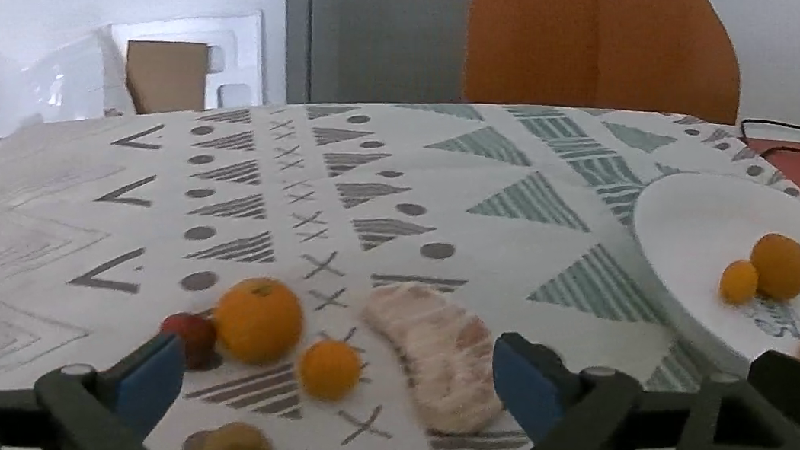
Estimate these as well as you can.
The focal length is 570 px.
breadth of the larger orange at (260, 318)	0.037 meters
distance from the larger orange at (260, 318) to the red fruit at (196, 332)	0.029 meters
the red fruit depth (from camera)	0.236 meters
